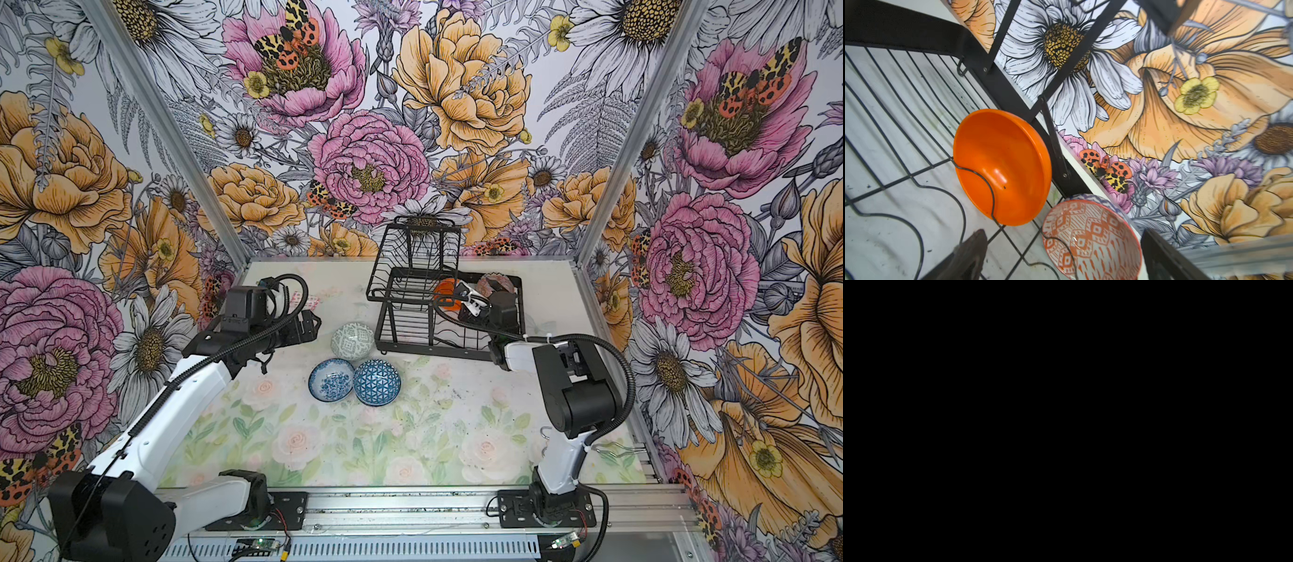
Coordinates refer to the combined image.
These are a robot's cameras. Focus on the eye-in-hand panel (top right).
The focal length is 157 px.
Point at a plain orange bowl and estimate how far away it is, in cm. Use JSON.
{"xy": [1003, 167], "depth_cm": 18.2}
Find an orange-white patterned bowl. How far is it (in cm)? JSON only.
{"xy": [1092, 239], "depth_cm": 22.1}
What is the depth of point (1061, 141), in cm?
39.4
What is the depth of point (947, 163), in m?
0.181
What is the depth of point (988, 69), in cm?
24.9
